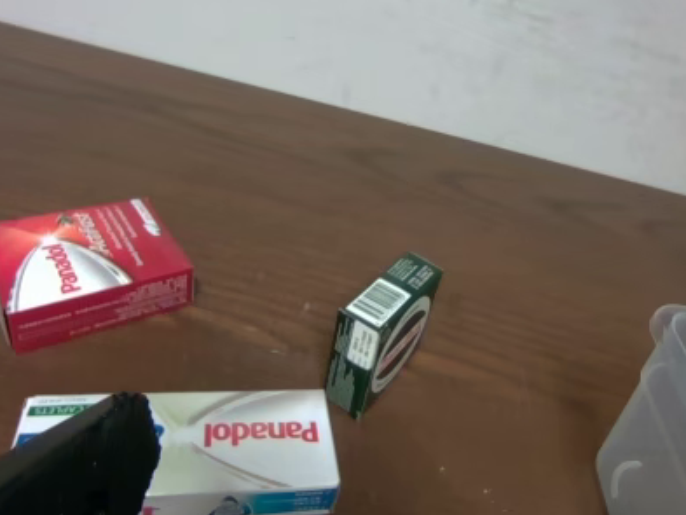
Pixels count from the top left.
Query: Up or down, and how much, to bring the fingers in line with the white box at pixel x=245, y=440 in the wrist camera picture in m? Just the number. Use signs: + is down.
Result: 0.114
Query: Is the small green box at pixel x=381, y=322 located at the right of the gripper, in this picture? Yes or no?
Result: no
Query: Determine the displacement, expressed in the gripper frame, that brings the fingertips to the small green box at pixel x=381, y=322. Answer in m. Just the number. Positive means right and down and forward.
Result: (-0.013, 0.085, 0.141)
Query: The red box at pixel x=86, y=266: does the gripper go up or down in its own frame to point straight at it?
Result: down
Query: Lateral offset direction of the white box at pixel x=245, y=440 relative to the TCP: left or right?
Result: left
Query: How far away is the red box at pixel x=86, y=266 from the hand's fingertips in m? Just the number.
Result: 0.255
